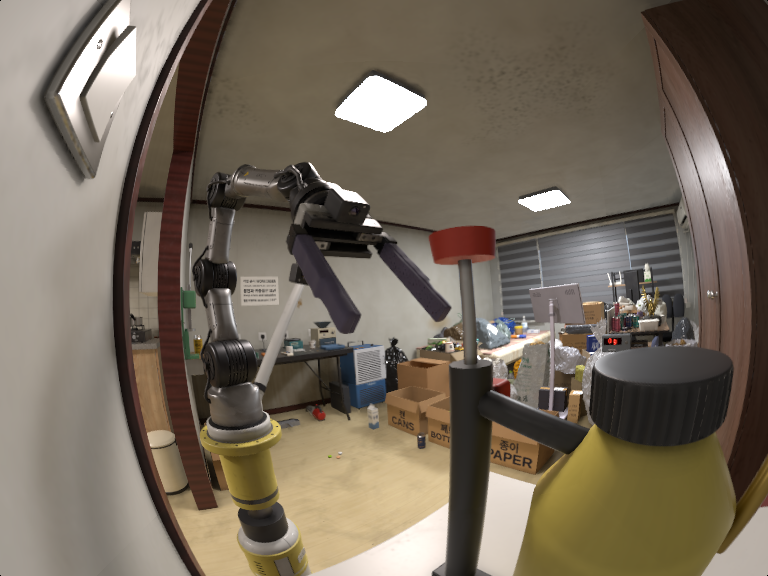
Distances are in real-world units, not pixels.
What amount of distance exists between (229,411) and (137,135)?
461mm

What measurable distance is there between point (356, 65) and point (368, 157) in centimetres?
101.1

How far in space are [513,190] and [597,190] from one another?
1.141 m

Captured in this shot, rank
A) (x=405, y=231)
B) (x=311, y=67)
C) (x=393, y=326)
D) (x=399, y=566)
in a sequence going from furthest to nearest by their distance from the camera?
1. (x=405, y=231)
2. (x=393, y=326)
3. (x=311, y=67)
4. (x=399, y=566)

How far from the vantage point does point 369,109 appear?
143.0 centimetres

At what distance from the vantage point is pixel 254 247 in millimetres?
2844

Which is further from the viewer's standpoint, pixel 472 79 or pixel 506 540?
pixel 472 79

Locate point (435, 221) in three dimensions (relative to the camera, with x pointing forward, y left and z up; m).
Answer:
(4.087, -0.750, 0.969)

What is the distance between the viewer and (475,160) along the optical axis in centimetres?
222.4

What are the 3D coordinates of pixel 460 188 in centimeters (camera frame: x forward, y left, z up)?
(285.9, -80.9, 105.2)

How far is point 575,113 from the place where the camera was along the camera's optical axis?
1.394 meters

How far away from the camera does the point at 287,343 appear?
8.806ft

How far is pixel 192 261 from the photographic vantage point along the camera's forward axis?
2.422 meters

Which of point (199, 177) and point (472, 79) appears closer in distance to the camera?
point (472, 79)

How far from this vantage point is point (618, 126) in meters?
1.405

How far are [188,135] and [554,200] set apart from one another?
11.715ft

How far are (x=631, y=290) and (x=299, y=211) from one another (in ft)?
12.255

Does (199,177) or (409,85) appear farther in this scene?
(199,177)

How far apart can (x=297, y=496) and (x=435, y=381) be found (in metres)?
1.725

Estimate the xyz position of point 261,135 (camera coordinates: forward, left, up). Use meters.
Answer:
(1.644, 0.828, 1.031)

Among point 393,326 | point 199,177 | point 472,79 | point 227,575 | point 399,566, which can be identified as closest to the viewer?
point 399,566

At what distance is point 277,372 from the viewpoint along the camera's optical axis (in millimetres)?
2874

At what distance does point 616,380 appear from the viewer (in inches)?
2.90
